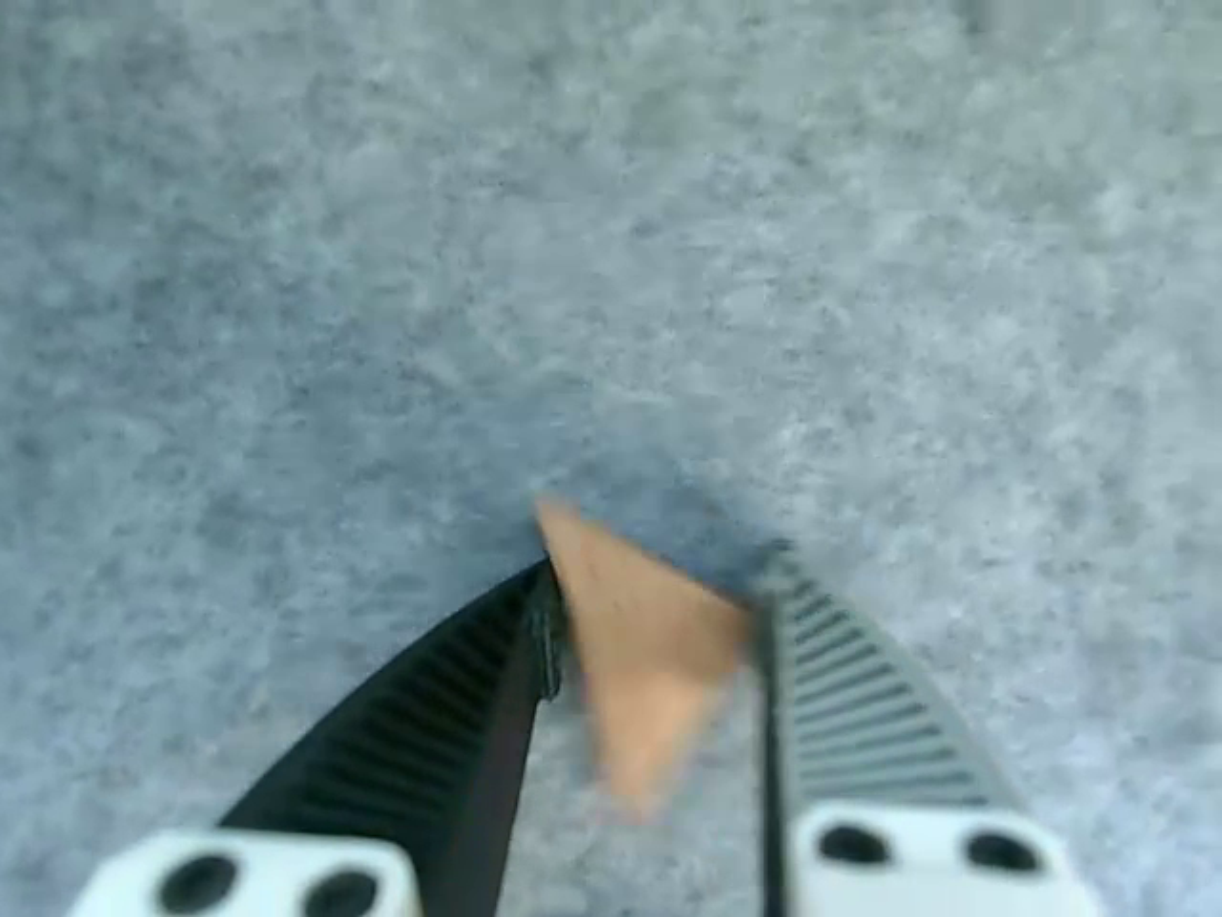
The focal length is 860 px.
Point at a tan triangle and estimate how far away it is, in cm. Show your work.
Position in the image: (646, 650)
Opposite edges: (579, 660), (752, 618)
Span in pixels = sqrt((752 - 579)^2 + (660 - 618)^2) = 178 px
True span ≈ 2.5 cm
Depth = focal length * true span / span in pixels = 860 * 2.5 / 178 = 12.1 cm
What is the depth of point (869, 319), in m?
0.12
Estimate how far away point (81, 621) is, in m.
0.12
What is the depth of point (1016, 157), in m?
0.12
